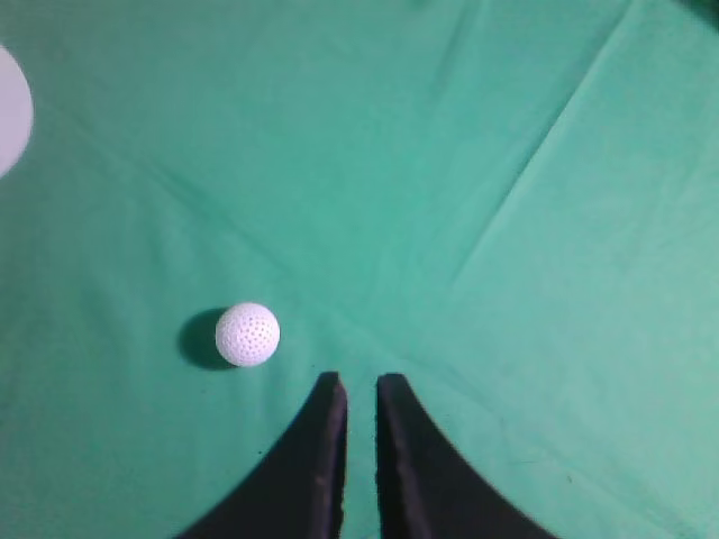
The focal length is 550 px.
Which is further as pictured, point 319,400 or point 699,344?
point 699,344

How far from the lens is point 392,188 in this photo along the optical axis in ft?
1.362

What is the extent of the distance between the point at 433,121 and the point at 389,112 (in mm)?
35

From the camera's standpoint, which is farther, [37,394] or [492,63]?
[492,63]

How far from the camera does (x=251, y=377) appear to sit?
1.243 feet

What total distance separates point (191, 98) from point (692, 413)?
1.424 feet

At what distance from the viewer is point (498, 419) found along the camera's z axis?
38.8cm

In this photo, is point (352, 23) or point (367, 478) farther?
point (352, 23)

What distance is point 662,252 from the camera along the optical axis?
0.425m

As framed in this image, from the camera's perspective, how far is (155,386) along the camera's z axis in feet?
1.221

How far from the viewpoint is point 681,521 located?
1.263ft

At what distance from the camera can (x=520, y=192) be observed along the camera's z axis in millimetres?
424

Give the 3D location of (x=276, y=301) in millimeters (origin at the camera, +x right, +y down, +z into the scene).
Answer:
(-60, 37, 391)

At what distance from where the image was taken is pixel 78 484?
35.5cm

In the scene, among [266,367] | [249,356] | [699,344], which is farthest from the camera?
[699,344]

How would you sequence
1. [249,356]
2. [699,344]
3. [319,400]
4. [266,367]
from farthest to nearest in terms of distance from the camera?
[699,344] → [266,367] → [249,356] → [319,400]

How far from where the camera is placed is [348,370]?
0.385 meters

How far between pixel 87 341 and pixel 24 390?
0.048 metres

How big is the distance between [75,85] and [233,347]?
0.761 feet

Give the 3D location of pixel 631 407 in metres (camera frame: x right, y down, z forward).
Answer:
(0.194, 0.113, 0.399)

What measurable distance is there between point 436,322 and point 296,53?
233 millimetres

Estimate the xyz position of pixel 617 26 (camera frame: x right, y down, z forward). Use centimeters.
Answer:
(21.0, -18.4, 45.8)

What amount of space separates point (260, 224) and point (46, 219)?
0.482ft
